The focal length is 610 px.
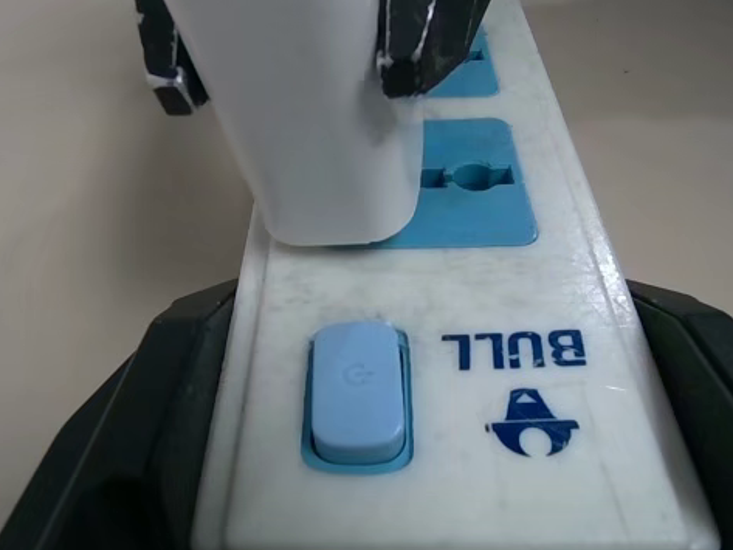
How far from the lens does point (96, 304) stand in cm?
13.1

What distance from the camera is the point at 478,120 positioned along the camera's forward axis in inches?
4.41

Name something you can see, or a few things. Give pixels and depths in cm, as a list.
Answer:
- white charger (287, 68): 6.3 cm
- switch (355, 395): 7.3 cm

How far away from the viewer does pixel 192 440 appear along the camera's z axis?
7.0 centimetres

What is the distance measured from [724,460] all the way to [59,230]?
142mm

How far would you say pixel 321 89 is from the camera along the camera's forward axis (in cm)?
6.5

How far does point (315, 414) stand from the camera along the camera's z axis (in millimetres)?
71

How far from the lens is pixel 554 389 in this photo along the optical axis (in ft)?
0.250

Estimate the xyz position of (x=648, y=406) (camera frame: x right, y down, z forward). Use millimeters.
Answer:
(34, 16, 74)

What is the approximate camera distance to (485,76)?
124 millimetres

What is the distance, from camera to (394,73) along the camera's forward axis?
0.064 m

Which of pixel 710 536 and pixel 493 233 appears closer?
pixel 710 536

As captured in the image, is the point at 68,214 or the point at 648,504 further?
the point at 68,214

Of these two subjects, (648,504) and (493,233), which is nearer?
(648,504)

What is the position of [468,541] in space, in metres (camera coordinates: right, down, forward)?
(0.011, 0.028, 0.065)

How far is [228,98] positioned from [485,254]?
4.4cm

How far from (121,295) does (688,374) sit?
4.32 inches

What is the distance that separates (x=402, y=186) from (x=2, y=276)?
0.336 feet
